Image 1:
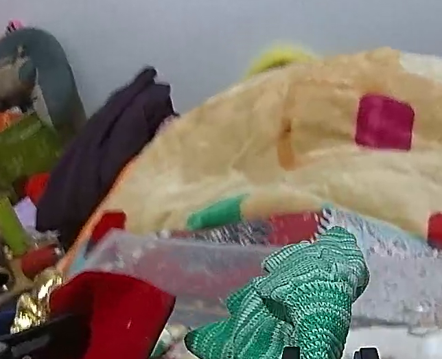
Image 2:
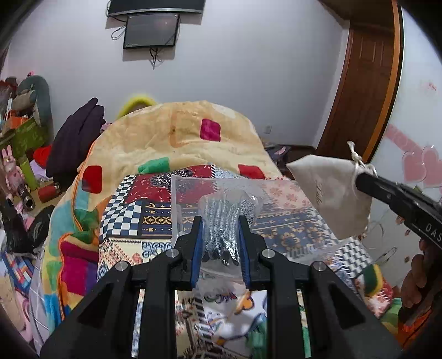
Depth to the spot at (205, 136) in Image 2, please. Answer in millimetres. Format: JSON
{"value_mm": 622}
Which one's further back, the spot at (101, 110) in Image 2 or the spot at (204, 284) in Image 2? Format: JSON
{"value": "spot at (101, 110) in Image 2"}
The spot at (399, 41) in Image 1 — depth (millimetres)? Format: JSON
{"value_mm": 1269}
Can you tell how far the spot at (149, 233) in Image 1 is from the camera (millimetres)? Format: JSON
{"value_mm": 634}
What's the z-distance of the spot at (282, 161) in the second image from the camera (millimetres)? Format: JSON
{"value_mm": 1534}
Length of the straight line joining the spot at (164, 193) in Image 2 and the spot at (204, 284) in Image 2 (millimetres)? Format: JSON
{"value_mm": 202}
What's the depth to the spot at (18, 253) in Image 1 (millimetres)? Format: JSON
{"value_mm": 1037}
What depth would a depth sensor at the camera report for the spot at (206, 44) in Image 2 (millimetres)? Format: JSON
{"value_mm": 1033}
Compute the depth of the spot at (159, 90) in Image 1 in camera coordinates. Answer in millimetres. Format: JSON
{"value_mm": 990}
